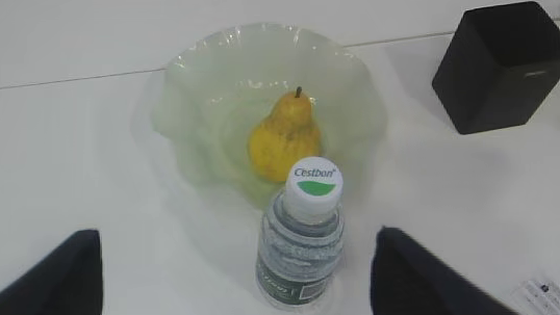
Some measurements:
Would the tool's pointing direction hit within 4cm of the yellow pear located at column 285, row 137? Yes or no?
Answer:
no
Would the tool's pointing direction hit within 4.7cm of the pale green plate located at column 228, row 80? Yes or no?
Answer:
no
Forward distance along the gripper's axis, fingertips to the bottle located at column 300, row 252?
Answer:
177mm
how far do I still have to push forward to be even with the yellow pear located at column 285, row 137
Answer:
313mm
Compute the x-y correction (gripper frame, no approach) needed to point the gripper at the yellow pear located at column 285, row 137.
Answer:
46mm right / 93mm down
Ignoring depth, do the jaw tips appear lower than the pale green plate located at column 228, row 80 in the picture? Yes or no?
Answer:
yes
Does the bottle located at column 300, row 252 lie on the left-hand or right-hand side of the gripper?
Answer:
right
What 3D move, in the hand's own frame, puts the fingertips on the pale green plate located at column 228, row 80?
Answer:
4mm left / 74mm down / 431mm forward
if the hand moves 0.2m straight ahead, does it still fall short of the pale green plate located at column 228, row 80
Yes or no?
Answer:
yes
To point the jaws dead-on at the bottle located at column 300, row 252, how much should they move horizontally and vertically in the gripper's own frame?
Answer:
43mm right / 117mm down
